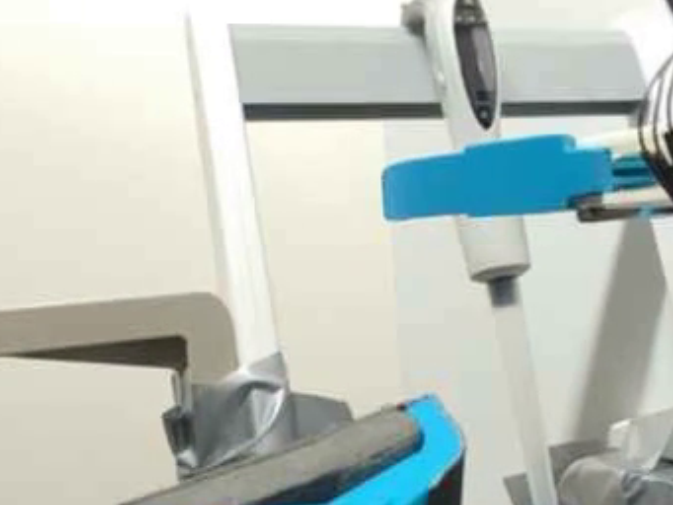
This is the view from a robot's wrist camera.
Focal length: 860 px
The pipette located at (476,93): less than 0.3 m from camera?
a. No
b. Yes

a

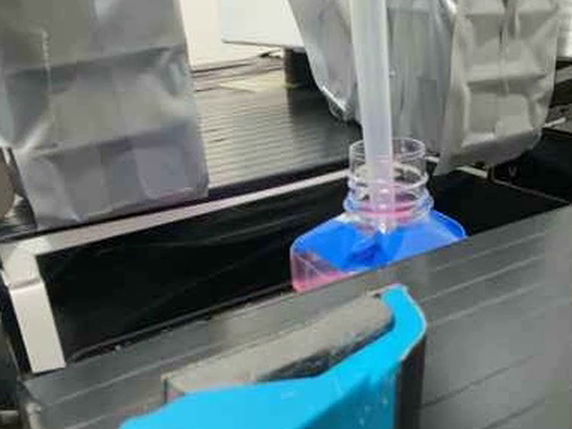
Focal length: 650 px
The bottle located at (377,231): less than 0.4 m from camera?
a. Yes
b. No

a

